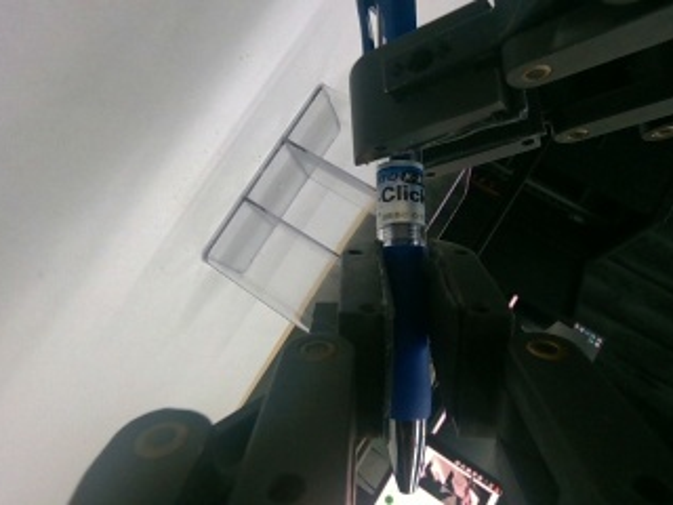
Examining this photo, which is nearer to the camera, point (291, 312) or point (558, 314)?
point (291, 312)

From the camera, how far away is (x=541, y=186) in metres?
1.825

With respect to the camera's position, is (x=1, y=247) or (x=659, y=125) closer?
(x=659, y=125)

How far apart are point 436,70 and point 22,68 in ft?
0.386

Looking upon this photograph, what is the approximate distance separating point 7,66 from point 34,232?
58 millimetres

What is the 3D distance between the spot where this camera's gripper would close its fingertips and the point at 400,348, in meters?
0.024

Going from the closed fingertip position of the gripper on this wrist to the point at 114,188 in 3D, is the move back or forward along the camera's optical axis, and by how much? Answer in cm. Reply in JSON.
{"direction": "forward", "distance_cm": 7.3}

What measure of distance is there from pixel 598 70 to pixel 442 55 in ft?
0.134

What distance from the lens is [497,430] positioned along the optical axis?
0.242ft

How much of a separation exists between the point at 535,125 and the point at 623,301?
261.4 centimetres

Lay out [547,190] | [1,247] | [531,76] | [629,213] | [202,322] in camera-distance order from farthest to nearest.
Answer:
[547,190], [629,213], [202,322], [1,247], [531,76]

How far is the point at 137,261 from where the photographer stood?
220mm

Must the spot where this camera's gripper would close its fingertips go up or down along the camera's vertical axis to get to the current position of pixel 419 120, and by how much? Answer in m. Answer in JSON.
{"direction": "up", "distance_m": 0.032}

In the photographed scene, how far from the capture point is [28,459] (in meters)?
0.231

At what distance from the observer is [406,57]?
0.316 ft

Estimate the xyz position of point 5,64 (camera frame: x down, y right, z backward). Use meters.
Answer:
(-0.051, -0.090, -0.129)

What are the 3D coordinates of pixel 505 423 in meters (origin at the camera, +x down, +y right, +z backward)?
(0.027, 0.027, -0.071)

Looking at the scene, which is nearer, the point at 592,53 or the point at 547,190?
the point at 592,53

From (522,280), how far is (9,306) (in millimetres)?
1799

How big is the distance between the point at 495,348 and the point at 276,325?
0.372 meters

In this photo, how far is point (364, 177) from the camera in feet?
0.827

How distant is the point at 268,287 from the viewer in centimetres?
24.9

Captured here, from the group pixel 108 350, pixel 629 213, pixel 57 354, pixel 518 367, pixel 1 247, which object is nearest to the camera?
pixel 518 367

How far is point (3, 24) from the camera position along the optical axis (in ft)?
0.407

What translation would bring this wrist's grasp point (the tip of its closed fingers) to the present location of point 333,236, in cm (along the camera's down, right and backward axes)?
(-1.5, -1.7, -13.5)

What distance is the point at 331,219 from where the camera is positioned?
0.818ft

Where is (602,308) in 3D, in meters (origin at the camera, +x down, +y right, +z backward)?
(0.291, 1.390, -2.301)
